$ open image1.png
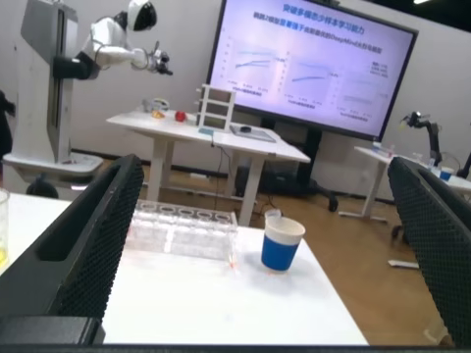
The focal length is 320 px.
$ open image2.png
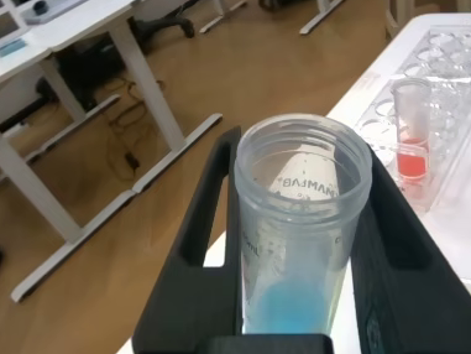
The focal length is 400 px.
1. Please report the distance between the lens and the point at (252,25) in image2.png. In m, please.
2.90 metres
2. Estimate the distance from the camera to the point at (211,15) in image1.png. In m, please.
3.18 metres
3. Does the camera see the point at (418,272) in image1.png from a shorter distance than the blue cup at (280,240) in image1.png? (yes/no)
no
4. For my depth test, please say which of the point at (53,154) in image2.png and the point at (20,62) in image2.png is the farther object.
the point at (53,154) in image2.png
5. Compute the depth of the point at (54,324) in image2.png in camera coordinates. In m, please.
1.38 metres
